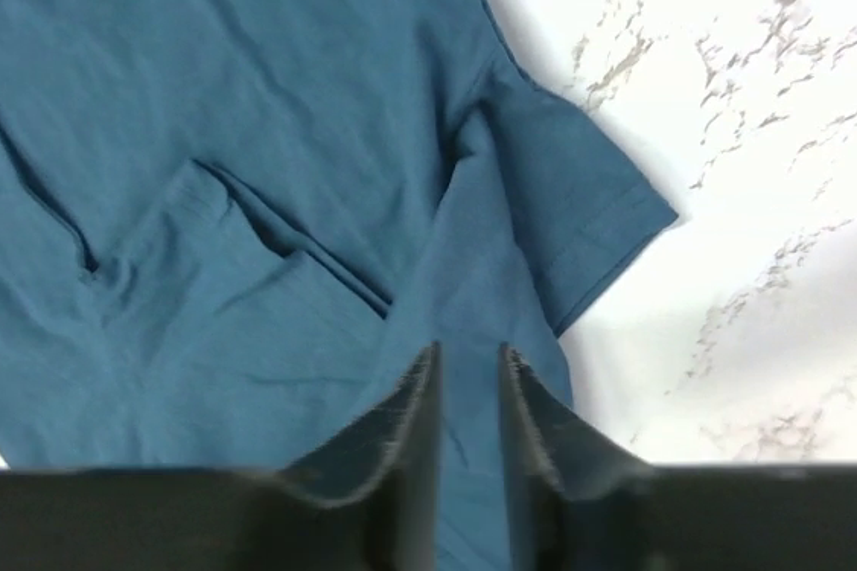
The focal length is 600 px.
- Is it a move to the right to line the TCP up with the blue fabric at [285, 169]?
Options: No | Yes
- No
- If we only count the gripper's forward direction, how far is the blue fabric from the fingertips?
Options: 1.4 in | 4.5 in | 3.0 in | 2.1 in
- 4.5 in
